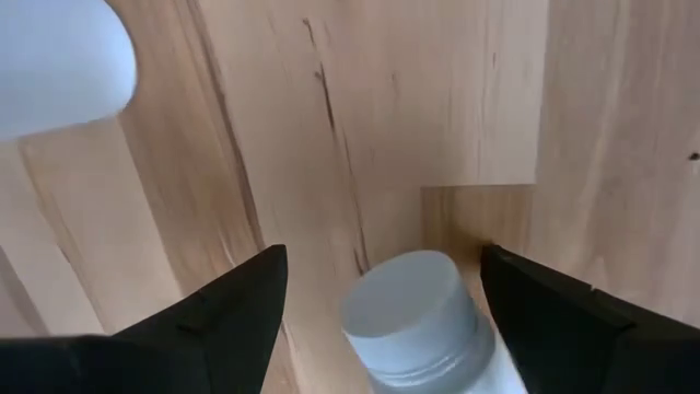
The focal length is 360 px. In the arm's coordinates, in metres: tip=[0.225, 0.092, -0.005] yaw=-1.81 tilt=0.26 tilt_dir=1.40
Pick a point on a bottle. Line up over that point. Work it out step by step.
Bottle: at (427, 343)
Spot straight below the gripper: (391, 258)
Error right in the image ≈ 0.014 m
Error up in the image ≈ -0.009 m
Image right, in the arm's axes = (cos(yaw), sin(yaw)) = (cos(-1.81), sin(-1.81)) = (-0.237, -0.972)
Image up, in the arm's axes = (-sin(yaw), cos(yaw)) = (0.972, -0.237)
Move = error right × image right + error up × image up = 0.014 × (-0.237, -0.972) + (-0.009) × (0.972, -0.237) = (-0.012, -0.011) m
Goal = tip + move = (0.225, 0.092) + (-0.012, -0.011) = (0.213, 0.081) m
Distance to move = √((-0.012)² + (-0.011)²) = 0.016 m
Already lined up (within 0.02 m)? 0.016 < 0.02, so yes
